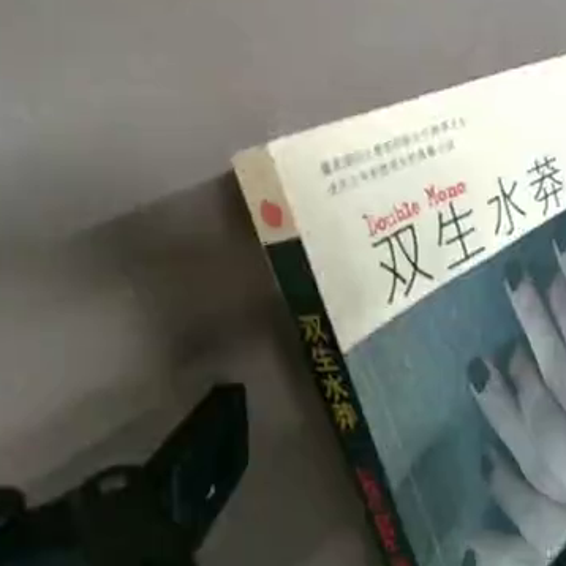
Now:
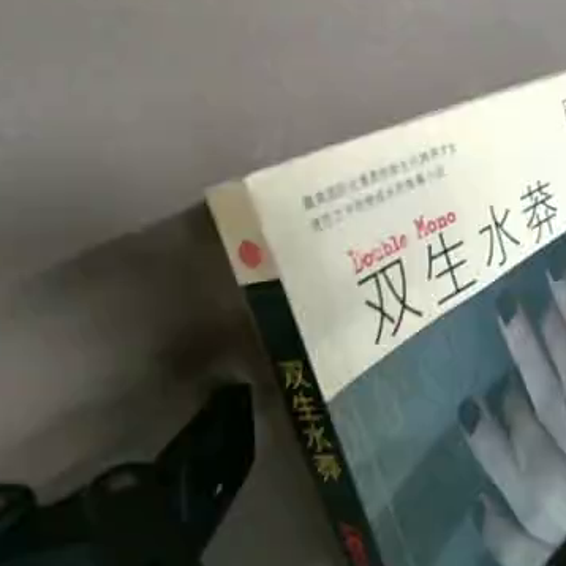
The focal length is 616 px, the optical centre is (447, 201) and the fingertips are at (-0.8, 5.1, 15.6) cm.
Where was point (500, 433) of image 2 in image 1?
[507, 394]
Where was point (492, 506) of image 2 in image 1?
[499, 459]
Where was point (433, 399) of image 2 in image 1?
[444, 357]
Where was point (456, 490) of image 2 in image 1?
[465, 444]
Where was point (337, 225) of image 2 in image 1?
[353, 190]
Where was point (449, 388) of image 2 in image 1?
[459, 348]
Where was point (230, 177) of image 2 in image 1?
[254, 144]
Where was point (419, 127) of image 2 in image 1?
[431, 102]
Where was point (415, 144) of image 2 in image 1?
[426, 118]
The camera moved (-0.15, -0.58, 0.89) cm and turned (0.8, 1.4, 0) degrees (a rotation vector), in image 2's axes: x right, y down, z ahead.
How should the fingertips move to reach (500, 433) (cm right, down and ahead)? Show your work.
In image 1: (507, 394)
Lens distortion: small
Corrected for the turn = (507, 394) rotated by (-0.8, -1.4, 0) degrees = (492, 403)
Parallax in y = 403 - 433 = -30 px
Pixels from centre = 403 - 201 = 202 px
Depth = (focal length * move down - pixels from centre * move ahead) / parallax = (616 * (-0.58) - 202 * 0.89) / (-30) = (-357.28 - 179.78) / (-30) = -537.06 / (-30) = 17.9 cm
Right of the camera = (x - centre x) * depth / focal length = (500 - 447) * 17.9 / 616 = 1.5 cm
Down from the camera = (y - centre y) * depth / focal length = (433 - 201) * 17.9 / 616 = 6.7 cm
Offset = (right, down, depth) - fingertips = (1.5, 6.7, 17.9) - (-0.8, 5.1, 15.6) = (2.3, 1.6, 2.3) cm
Between the fingers? no
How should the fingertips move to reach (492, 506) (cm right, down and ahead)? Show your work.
In image 1: (499, 459)
Lens distortion: small
Corrected for the turn = (499, 459) rotated by (-0.8, -1.4, 0) degrees = (484, 469)
Parallax in y = 469 - 506 = -37 px
Pixels from centre = 469 - 201 = 268 px
Depth = (focal length * move down - pixels from centre * move ahead) / parallax = (616 * (-0.58) - 268 * 0.89) / (-37) = (-357.28 - 238.52) / (-37) = -595.8 / (-37) = 16.1 cm
Right of the camera = (x - centre x) * depth / focal length = (492 - 447) * 16.1 / 616 = 1.2 cm
Down from the camera = (y - centre y) * depth / focal length = (506 - 201) * 16.1 / 616 = 8.0 cm
Offset = (right, down, depth) - fingertips = (1.2, 8.0, 16.1) - (-0.8, 5.1, 15.6) = (2.0, 2.9, 0.5) cm
Between the fingers? no
